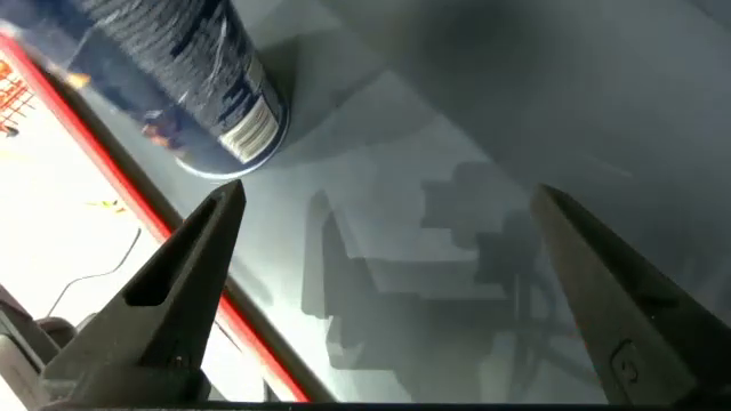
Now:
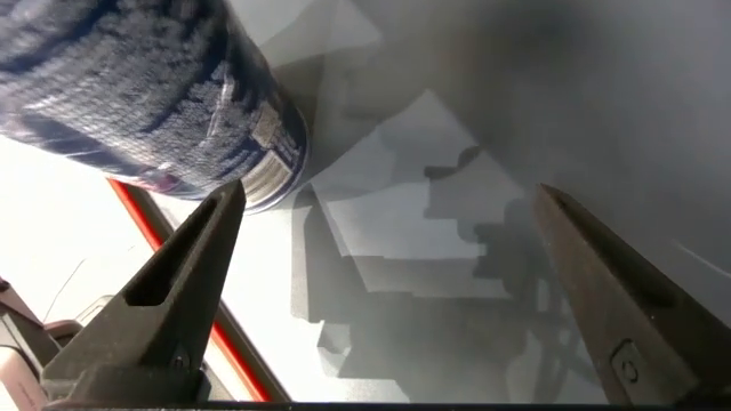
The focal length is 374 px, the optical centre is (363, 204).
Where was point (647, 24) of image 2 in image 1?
out of view
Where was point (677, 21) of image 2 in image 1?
out of view
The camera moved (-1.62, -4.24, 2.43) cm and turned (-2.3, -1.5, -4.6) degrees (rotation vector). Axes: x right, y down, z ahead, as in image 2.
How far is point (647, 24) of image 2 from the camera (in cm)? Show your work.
In image 1: out of view, so can't triangulate
Depth by eye: about 18.0 cm
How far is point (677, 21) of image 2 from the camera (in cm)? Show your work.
In image 1: out of view, so can't triangulate
Depth by eye: about 17.9 cm
